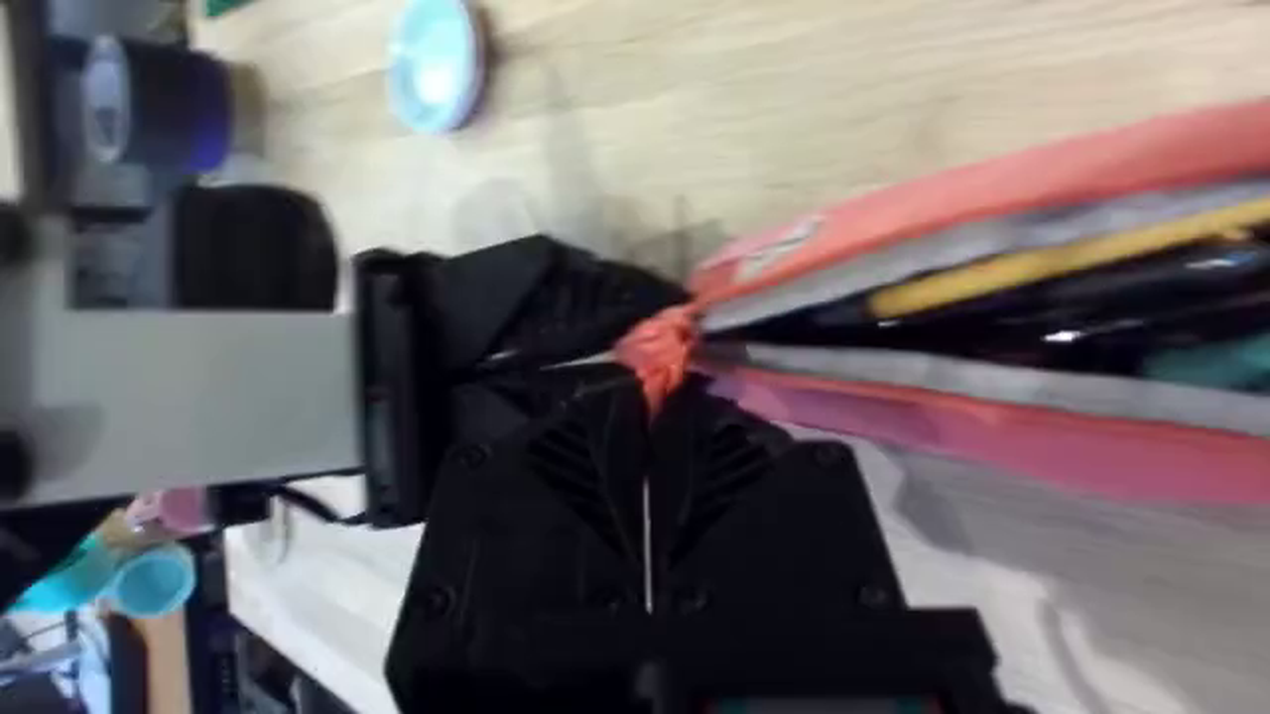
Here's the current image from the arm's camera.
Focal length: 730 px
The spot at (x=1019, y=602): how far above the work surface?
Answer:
Approximately 0.000 m
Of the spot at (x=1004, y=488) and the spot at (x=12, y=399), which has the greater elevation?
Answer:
The spot at (x=12, y=399)
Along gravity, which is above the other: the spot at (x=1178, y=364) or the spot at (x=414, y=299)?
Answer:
The spot at (x=414, y=299)
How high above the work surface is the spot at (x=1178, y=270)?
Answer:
Approximately 0.043 m
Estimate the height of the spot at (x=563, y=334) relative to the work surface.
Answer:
Approximately 0.096 m
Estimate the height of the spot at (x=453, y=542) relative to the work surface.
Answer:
Approximately 0.216 m
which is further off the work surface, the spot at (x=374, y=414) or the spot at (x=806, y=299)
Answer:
The spot at (x=374, y=414)
